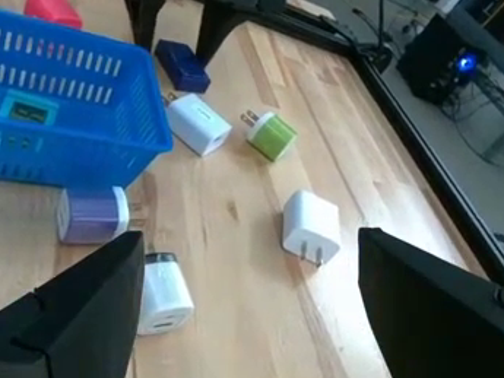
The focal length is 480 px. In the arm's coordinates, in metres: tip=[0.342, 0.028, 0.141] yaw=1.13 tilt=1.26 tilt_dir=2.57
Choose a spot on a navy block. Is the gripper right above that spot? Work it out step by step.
Navy block: at (180, 62)
Spot straight below the gripper: below the picture
Error right in the picture ~ 0.003 m
Error up in the picture ~ 0.345 m
Picture right, in the arm's axes = (cos(yaw), sin(yaw)) = (cos(1.13), sin(1.13)) = (0.427, 0.904)
Picture up, in the arm's axes = (-sin(yaw), cos(yaw)) = (-0.904, 0.427)
Move = error right * picture right + error up * picture up = 0.003 * (0.427, 0.904) + 0.345 * (-0.904, 0.427) = (-0.311, 0.150) m
Target = tip + move = (0.342, 0.028) + (-0.311, 0.150) = (0.031, 0.178) m
Distance to move = sqrt((-0.311)**2 + 0.150**2) = 0.345 m
Lined up (within 0.02 m)? 0.345 >= 0.02, so no
